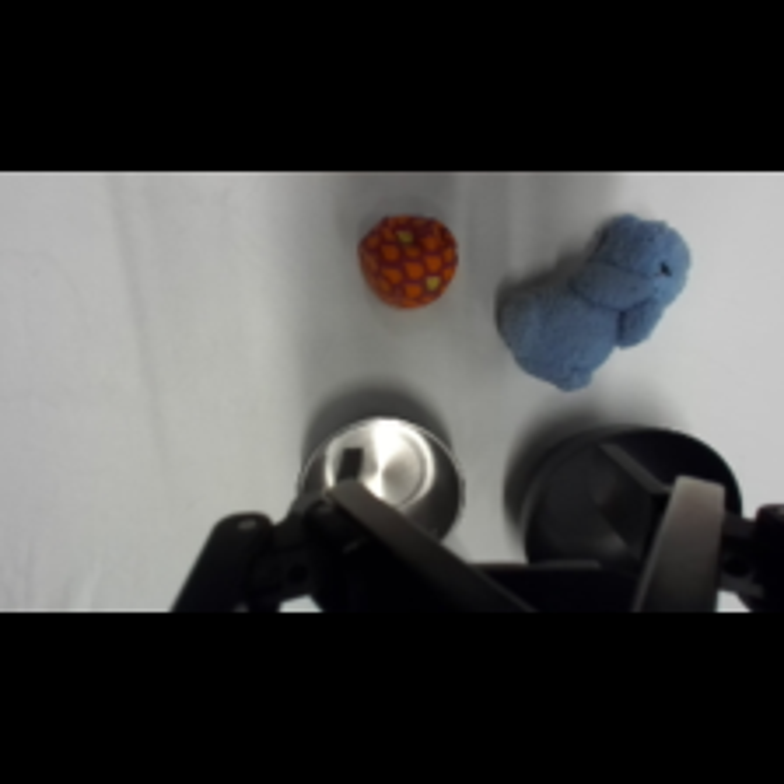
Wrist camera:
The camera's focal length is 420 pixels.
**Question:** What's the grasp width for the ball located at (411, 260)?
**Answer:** ~6.5 cm

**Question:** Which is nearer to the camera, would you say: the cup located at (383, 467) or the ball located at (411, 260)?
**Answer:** the ball

